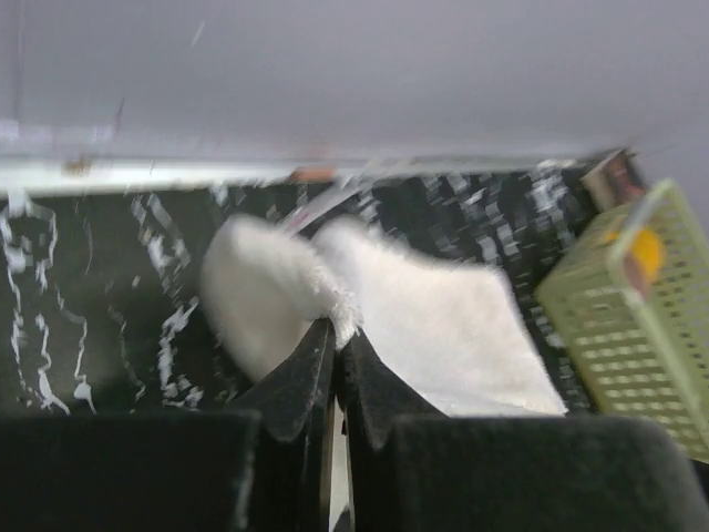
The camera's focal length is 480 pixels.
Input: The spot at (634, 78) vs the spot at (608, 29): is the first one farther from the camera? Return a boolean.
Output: True
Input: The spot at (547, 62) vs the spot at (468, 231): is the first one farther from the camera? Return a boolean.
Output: False
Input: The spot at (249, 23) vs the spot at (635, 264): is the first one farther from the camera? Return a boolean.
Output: False
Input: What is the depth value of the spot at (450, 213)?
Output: 42.1 cm
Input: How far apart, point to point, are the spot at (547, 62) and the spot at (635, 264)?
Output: 24.0 cm
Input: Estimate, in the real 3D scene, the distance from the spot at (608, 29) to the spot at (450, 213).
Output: 17.4 cm
